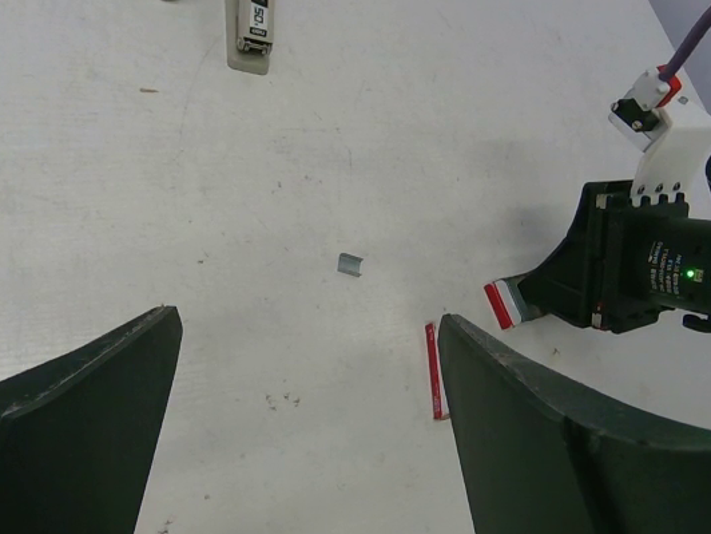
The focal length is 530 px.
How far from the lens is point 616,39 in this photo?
67.5 cm

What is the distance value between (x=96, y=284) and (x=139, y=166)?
0.085m

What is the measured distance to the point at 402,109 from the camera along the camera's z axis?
463 millimetres

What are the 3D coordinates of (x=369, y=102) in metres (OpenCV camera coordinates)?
(0.012, -0.140, 0.448)

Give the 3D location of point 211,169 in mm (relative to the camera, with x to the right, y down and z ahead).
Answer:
(-100, -68, 360)

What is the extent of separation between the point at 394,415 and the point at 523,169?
27.6 centimetres

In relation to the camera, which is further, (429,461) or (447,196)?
(447,196)

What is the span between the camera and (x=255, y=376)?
32.3 centimetres

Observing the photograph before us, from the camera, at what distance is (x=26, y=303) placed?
280mm

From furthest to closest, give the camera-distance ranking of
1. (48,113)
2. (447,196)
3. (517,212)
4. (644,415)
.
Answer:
(517,212) → (447,196) → (48,113) → (644,415)

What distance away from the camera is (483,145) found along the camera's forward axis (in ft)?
1.611

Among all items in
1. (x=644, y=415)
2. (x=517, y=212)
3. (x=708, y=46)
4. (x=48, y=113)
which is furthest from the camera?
(x=708, y=46)

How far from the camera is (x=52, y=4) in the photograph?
35.0cm

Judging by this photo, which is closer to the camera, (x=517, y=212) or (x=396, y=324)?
(x=396, y=324)

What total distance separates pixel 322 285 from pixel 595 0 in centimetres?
58.4

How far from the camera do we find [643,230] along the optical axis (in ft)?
1.103

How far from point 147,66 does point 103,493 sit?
1.120 ft

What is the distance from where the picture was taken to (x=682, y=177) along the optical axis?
1.138ft

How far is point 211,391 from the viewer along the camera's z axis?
1.010 feet

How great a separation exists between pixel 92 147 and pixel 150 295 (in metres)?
0.105

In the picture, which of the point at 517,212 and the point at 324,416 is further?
the point at 517,212

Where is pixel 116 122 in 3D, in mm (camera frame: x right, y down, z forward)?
(-160, -97, 341)

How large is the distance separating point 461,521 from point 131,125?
34.3 cm
